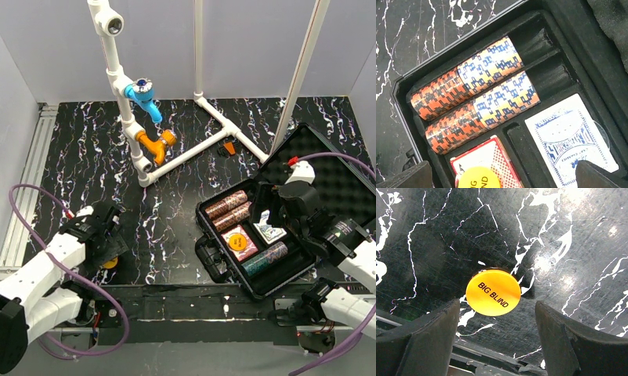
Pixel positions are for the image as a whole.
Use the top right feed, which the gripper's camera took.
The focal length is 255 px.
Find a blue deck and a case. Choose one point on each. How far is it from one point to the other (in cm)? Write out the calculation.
Blue deck: pixel (569, 142), depth ≈ 27.1 cm
Case: pixel (555, 69), depth ≈ 28.5 cm
Gap across the image ≈ 8.3 cm
Depth gap = 28.5 - 27.1 = 1.4 cm
Total distance = √(gap across the image² + depth gap²) = √(8.3² + 1.4²) = 8.4 cm
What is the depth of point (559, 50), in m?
0.28
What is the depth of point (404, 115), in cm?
29.6
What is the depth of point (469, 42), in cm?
28.7
